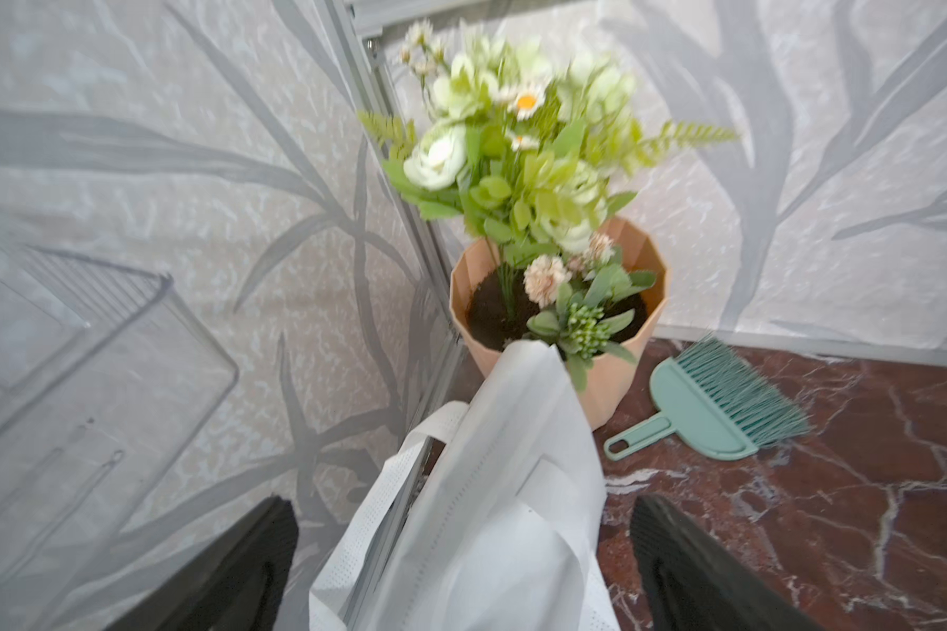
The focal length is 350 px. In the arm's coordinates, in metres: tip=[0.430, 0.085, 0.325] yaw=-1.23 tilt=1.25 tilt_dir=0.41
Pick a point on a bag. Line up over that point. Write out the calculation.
Bag: pixel (493, 557)
Going straight down, the gripper lands at: (538, 630)
Gap right in the image ≈ -0.008 m
Gap up in the image ≈ 0.013 m
Image right, in the arm's axes = (cos(yaw), sin(yaw)) = (cos(-1.23), sin(-1.23)) = (0.334, -0.942)
Image up, in the arm's axes = (-sin(yaw), cos(yaw)) = (0.942, 0.334)
Move = gap right · image right + gap up · image up = -0.008 · (0.334, -0.942) + 0.013 · (0.942, 0.334) = (0.010, 0.012) m
New position = tip + move = (0.430, 0.085) + (0.010, 0.012) = (0.440, 0.097) m
Length of the move = √(0.010² + 0.012²) = 0.016 m
Lined up to begin with (within 0.02 m)? 0.016 < 0.02, so yes
